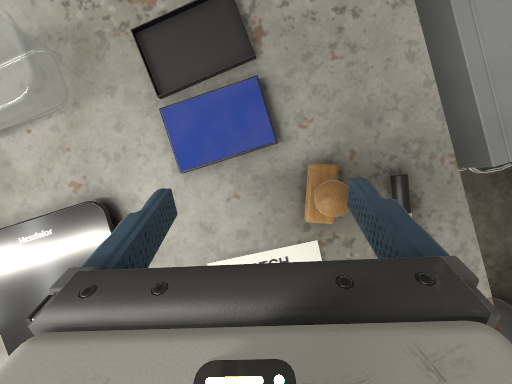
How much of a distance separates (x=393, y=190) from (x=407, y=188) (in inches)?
0.50

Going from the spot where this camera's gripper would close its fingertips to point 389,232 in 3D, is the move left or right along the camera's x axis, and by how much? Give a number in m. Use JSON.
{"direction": "right", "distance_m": 0.054}

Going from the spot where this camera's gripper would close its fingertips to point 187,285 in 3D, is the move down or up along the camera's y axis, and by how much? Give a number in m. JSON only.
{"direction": "down", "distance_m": 0.023}

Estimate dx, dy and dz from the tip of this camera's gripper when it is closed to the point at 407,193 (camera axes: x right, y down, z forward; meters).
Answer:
(0.152, -0.001, 0.096)

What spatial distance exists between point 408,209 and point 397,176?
0.04m

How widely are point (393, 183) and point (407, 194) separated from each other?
0.056 ft

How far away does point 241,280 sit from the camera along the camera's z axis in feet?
0.23

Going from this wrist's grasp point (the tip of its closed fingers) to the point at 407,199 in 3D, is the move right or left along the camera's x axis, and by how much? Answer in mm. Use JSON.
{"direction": "right", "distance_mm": 152}

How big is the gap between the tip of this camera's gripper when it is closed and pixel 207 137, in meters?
0.13

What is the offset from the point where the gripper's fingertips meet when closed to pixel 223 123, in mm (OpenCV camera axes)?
(-36, -75, 103)

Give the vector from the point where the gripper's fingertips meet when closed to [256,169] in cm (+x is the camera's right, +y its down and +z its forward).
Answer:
(-0.2, -2.8, 11.8)

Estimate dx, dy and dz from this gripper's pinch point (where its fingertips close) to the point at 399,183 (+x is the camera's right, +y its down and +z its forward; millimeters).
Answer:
(144, -12, 96)

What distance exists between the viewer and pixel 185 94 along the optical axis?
0.28 meters

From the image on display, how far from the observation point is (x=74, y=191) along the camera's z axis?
0.970 feet

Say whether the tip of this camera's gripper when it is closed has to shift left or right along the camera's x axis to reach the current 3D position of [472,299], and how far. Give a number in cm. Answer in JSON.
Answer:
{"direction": "right", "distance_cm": 4.9}

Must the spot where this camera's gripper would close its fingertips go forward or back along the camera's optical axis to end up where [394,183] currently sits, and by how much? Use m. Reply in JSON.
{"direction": "forward", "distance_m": 0.099}

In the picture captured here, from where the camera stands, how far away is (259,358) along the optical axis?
0.168 feet

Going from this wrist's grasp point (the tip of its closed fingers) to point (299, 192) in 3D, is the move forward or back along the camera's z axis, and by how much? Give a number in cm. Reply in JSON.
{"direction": "forward", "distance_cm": 11.8}

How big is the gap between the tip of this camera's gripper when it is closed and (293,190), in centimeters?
12.4

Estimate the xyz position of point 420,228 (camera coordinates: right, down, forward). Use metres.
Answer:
(0.068, 0.015, 0.106)
